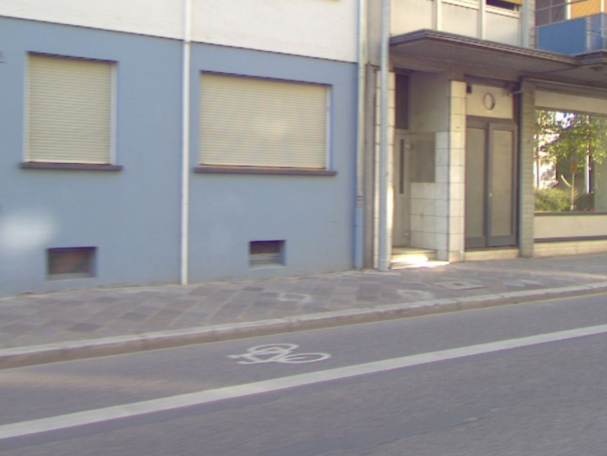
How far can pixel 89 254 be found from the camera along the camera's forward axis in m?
8.58

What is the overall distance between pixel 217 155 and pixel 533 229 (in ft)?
25.6

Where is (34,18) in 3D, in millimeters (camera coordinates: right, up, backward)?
(-3399, 2538, -7886)

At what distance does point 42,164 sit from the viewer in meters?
8.02

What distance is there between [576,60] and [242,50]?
7058 millimetres

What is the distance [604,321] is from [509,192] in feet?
19.7

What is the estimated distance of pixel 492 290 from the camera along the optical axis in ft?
32.8

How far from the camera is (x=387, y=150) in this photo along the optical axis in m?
11.7

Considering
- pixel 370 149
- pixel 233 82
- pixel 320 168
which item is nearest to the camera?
pixel 233 82

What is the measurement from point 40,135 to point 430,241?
7656 millimetres

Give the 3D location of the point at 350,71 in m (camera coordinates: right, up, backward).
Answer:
(0.76, 2.50, -11.08)

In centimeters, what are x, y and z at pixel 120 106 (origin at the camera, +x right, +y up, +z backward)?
(-247, 157, -863)

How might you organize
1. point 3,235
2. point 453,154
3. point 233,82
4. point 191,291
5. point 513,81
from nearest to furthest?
point 3,235, point 191,291, point 233,82, point 453,154, point 513,81

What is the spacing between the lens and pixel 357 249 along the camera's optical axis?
37.2 ft

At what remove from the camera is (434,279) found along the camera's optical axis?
10517 millimetres

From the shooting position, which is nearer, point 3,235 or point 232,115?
point 3,235

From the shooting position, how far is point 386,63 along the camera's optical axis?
458 inches

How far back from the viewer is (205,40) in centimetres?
932

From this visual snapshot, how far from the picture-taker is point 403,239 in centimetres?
1342

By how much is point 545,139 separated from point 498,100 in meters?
9.91

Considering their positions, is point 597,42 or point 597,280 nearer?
point 597,280

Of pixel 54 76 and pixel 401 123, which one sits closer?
pixel 54 76

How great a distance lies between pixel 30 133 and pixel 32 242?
4.39 feet
